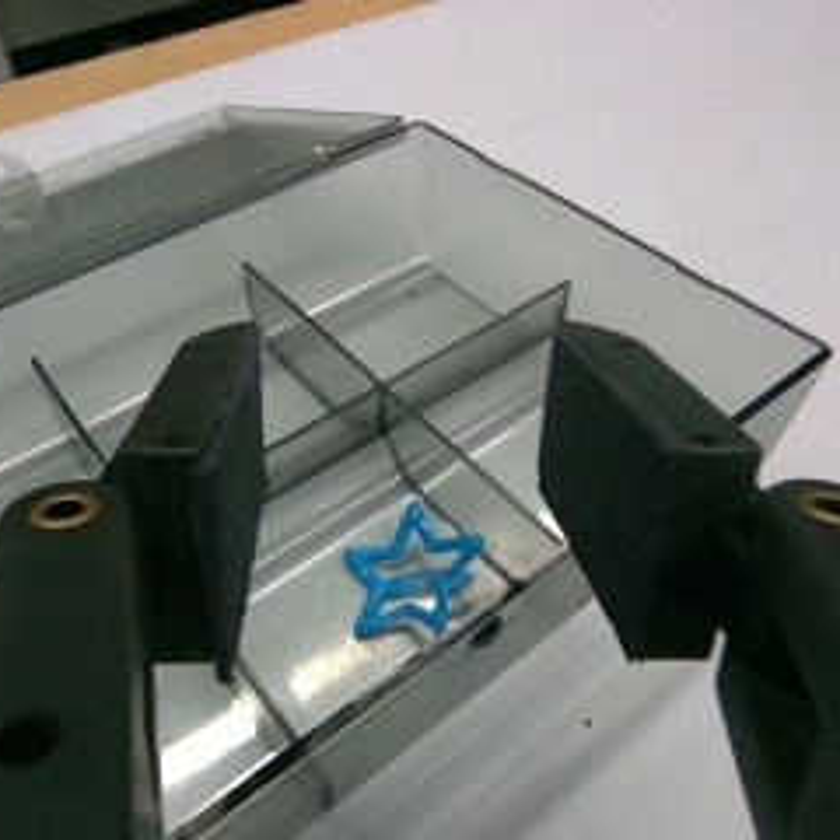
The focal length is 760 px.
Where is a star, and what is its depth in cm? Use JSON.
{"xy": [432, 582], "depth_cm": 16.2}
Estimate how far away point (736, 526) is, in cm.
7.9
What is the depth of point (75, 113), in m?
0.34
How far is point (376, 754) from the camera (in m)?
0.12
